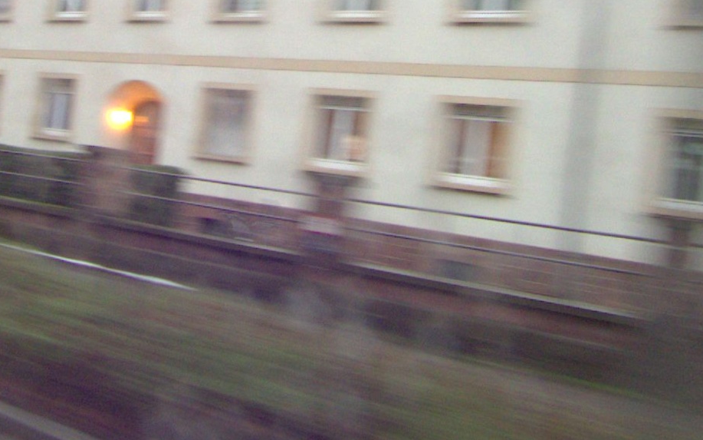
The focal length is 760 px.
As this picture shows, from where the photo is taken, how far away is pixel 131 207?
12.6 m

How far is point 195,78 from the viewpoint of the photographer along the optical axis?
55.3 feet

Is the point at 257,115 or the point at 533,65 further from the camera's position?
the point at 257,115

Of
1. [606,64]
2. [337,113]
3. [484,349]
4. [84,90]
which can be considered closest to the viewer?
[484,349]

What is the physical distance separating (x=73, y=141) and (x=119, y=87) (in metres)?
1.86

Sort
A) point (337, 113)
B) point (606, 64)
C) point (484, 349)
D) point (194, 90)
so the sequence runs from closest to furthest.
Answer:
point (484, 349) < point (606, 64) < point (337, 113) < point (194, 90)

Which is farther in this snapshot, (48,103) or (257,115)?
(48,103)

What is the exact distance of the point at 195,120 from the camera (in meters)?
16.8

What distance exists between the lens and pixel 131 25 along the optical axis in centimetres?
1760

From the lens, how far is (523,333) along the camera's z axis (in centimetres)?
803

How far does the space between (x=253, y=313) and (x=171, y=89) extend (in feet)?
31.6

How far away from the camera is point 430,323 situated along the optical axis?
837 cm

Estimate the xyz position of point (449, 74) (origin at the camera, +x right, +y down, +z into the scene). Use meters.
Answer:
(1.80, -2.66, 14.67)

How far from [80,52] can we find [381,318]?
13.1m

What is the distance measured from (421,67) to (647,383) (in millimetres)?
8573

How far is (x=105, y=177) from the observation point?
10241 millimetres

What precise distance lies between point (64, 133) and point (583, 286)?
1263cm

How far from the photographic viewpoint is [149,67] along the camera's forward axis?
1736 cm

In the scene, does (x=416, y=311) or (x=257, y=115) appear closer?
(x=416, y=311)

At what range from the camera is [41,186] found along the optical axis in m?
11.6

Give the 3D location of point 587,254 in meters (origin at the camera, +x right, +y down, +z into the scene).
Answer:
(3.93, 0.54, 13.73)

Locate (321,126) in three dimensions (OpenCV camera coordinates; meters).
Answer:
(-0.65, -1.89, 15.85)

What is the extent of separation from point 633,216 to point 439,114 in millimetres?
3716
